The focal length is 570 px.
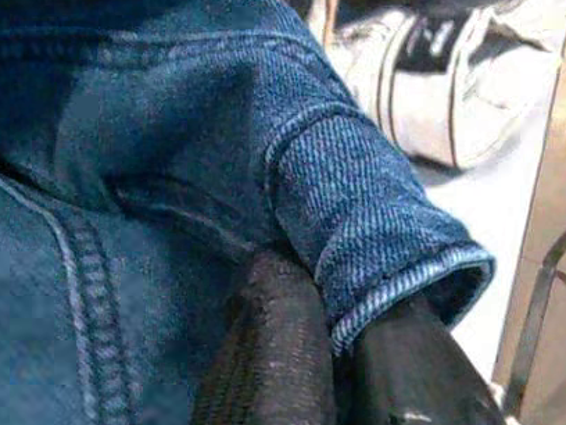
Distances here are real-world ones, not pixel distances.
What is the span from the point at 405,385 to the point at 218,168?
0.063 meters

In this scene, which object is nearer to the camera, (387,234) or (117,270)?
(387,234)

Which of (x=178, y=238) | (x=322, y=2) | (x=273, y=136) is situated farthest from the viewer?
(x=322, y=2)

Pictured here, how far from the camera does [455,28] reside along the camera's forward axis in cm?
24.5

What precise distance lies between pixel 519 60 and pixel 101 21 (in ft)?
0.825

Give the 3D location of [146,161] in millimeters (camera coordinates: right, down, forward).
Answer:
(-30, -11, 124)

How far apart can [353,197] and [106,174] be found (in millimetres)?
70

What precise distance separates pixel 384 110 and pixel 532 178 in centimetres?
8.8

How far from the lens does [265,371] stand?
0.062 metres

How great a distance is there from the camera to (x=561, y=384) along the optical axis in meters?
0.990

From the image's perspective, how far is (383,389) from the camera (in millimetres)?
61

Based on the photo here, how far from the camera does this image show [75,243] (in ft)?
0.418

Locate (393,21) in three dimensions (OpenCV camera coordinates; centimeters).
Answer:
(4.9, -8.5, 25.5)

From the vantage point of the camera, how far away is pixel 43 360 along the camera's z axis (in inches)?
4.27

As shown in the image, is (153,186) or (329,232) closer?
(329,232)

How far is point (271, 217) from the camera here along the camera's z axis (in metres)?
0.097

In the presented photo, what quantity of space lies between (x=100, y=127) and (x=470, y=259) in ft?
0.276

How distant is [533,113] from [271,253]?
26.7cm

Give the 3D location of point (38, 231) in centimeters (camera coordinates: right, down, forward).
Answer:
(-5.6, 0.4, 12.7)

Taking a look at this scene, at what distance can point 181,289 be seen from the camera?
0.414 feet

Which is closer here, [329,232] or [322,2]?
[329,232]

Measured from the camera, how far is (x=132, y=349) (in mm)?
118

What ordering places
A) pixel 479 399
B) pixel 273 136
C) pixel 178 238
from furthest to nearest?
pixel 178 238, pixel 273 136, pixel 479 399
